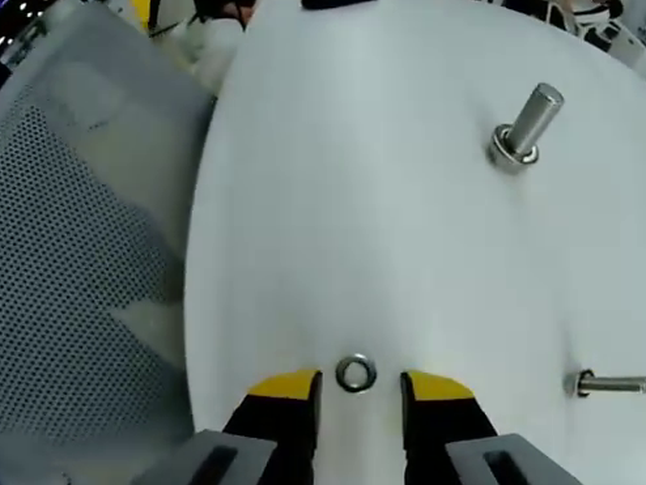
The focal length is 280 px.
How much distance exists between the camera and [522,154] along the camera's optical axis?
0.446 ft

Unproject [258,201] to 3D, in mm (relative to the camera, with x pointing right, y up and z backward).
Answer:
(-38, 24, -158)

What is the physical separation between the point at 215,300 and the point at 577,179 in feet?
0.880

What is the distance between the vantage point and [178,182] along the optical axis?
0.585 feet

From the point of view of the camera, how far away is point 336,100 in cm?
18.6

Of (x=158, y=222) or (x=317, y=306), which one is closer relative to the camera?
(x=317, y=306)

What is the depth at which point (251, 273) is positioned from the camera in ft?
0.469

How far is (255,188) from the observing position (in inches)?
6.38

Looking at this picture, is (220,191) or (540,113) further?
(220,191)

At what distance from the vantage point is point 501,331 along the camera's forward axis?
117mm

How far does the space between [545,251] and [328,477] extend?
177mm

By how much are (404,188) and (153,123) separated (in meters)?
0.184

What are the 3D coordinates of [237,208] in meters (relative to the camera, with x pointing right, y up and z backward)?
(-0.051, 0.020, -0.159)

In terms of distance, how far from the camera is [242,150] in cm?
17.5

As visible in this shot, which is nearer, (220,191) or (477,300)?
(477,300)

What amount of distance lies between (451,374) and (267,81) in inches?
9.65

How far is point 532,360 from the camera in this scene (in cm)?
10.8

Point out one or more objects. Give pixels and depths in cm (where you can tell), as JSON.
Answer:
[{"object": "mesh chair", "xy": [66, 262]}, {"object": "washer", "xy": [355, 374], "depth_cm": 11.9}]
